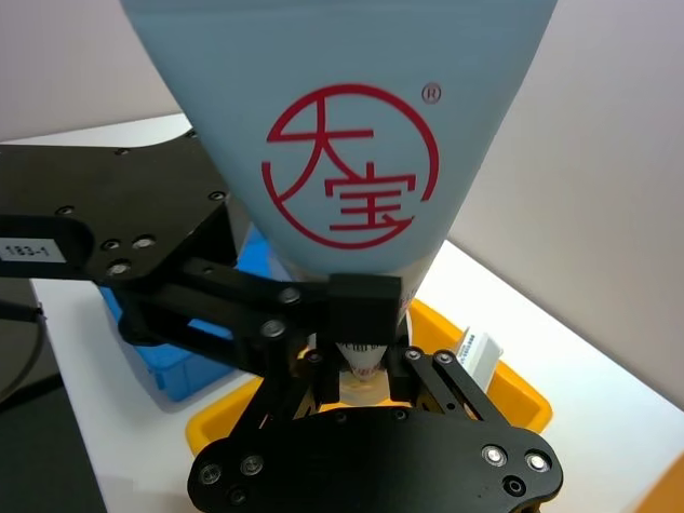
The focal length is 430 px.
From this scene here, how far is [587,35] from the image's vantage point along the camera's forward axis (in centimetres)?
38.7

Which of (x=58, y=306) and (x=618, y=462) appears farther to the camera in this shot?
(x=58, y=306)

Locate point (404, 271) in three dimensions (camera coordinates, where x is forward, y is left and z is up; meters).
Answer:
(0.112, -0.016, -0.004)

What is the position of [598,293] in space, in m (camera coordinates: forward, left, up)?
(0.478, -0.291, -0.042)

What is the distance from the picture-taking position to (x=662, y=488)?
261 millimetres

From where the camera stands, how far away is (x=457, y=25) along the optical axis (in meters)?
0.069

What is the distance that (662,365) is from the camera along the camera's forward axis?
0.452m

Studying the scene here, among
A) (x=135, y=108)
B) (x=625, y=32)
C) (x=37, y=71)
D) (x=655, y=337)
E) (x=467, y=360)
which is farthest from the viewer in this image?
(x=135, y=108)

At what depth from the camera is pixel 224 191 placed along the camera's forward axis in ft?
0.412

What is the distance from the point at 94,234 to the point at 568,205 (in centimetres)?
47.8

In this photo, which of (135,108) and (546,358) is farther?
(135,108)

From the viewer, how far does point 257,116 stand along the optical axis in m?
0.080

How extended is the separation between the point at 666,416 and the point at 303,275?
1.618 feet

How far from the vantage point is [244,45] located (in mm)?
71

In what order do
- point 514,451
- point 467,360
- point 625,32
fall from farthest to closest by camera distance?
point 625,32, point 467,360, point 514,451

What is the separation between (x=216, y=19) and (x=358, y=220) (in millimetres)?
48

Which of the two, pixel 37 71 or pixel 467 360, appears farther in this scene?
pixel 37 71

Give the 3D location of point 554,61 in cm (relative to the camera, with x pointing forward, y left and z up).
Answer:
(41.7, -21.2, 19.5)

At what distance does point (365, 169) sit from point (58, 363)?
0.445 m

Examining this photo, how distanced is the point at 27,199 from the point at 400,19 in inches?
4.61

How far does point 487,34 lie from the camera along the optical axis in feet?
0.233

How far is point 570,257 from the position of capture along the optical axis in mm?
488

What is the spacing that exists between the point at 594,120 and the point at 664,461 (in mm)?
333
